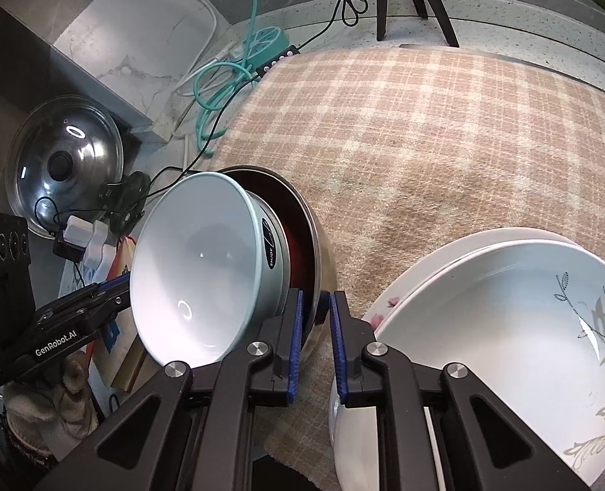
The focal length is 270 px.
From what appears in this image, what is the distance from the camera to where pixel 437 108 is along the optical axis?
18.1cm

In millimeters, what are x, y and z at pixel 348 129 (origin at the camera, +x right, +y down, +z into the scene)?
(40, -103, 216)

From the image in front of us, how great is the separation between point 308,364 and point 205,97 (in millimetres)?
490

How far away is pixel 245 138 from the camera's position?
27.4 centimetres

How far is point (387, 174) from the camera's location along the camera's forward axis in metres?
0.186

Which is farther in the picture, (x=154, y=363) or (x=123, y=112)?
(x=123, y=112)

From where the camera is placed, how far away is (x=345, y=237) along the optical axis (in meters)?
0.188

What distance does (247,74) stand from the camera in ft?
1.079

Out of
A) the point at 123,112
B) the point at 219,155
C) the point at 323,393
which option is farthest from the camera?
the point at 123,112

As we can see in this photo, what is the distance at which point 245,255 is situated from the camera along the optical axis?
137 mm

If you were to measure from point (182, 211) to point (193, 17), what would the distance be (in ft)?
1.686

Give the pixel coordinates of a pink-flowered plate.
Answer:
(397, 298)

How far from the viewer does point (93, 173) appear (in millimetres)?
418

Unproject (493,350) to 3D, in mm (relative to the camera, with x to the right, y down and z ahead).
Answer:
(106, 61, 111)

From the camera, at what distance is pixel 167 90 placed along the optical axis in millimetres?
398

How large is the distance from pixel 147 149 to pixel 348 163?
0.489 m

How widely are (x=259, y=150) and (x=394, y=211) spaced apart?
0.155 metres

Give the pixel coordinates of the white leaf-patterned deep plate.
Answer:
(505, 346)

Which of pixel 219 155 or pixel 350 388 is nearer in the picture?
pixel 350 388
